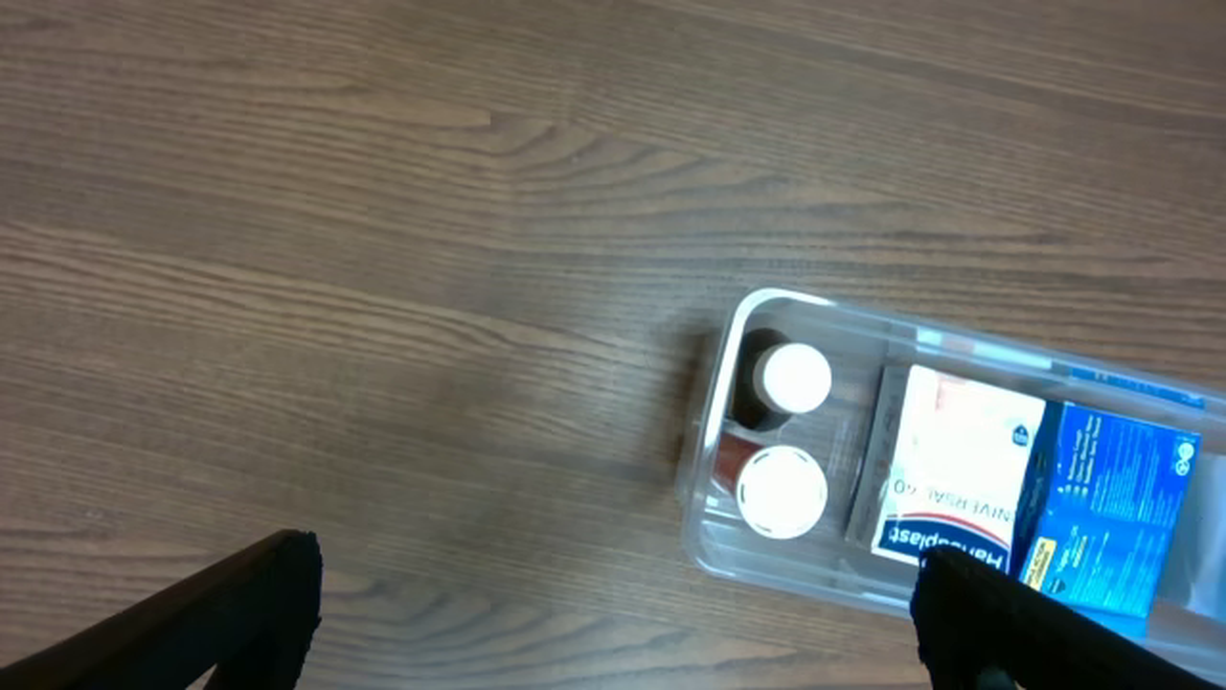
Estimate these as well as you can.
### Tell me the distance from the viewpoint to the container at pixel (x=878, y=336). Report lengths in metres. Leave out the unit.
0.315

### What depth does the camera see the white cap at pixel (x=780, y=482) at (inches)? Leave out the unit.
9.1

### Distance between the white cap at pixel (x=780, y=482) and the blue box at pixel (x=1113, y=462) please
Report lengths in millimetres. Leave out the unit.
245

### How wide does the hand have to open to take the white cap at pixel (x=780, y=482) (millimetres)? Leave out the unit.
34

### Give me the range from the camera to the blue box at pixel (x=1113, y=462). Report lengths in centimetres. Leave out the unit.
34.4

